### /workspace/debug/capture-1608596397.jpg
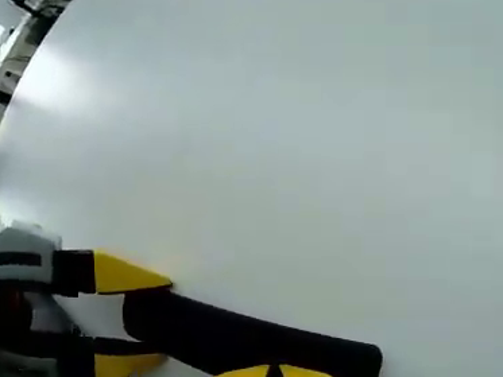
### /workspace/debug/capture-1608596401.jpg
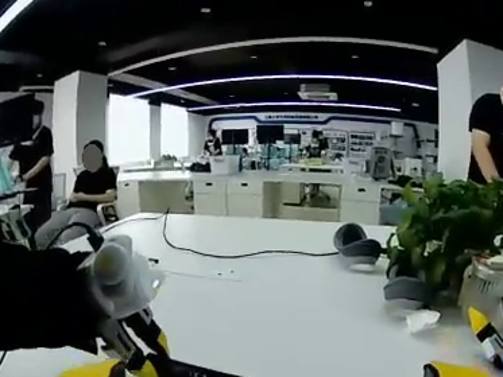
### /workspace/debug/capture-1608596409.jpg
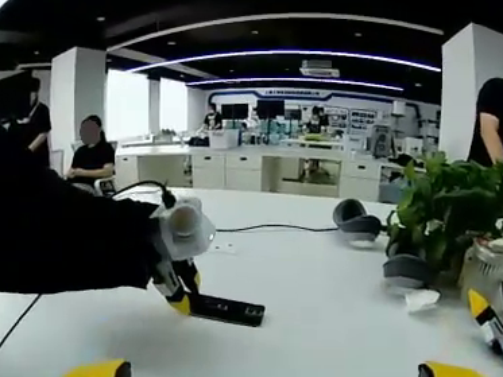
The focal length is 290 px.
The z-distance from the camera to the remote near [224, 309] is 424mm.
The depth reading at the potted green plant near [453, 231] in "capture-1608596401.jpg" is 455mm.
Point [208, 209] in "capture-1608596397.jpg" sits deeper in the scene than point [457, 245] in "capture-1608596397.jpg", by 58mm.
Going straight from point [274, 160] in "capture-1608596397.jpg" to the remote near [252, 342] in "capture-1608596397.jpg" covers 95mm.
